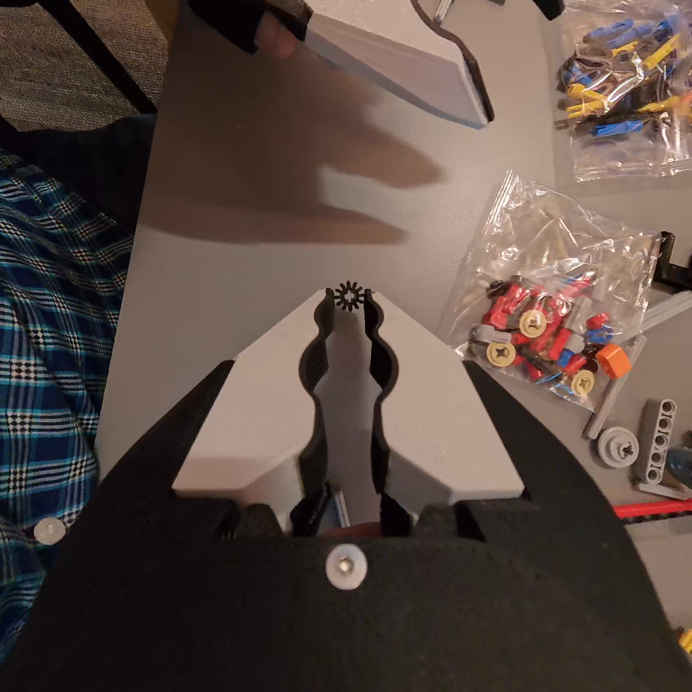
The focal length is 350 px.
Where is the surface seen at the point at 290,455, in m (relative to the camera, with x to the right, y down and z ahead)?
(-0.011, 0.021, 0.070)

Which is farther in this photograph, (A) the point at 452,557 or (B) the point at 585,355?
(B) the point at 585,355

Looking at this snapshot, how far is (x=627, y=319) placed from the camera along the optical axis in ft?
0.534

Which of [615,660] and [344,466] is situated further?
[344,466]

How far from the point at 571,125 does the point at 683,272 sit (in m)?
0.090

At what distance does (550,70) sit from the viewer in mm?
169

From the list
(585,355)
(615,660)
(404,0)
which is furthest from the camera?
(585,355)

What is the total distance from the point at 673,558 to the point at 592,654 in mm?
189

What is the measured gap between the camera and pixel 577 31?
0.544 ft

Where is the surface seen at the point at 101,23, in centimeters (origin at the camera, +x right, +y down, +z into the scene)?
(-68.8, -90.6, 93.1)

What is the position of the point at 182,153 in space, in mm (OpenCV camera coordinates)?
(-82, -97, 170)

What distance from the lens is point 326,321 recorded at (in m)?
0.122

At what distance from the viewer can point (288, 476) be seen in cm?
6.9

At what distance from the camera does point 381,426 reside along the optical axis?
0.076 m

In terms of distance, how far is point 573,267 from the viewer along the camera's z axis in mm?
164

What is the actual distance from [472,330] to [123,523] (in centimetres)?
15.2

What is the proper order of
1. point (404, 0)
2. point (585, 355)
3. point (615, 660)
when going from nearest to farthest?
point (615, 660) < point (404, 0) < point (585, 355)

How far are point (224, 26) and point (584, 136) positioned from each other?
16.9cm

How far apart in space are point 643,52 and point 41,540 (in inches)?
13.48

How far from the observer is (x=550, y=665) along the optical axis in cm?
4.3

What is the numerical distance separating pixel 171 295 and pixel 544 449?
0.167 m

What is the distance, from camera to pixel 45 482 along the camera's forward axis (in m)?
0.143

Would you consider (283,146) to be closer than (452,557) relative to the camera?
No
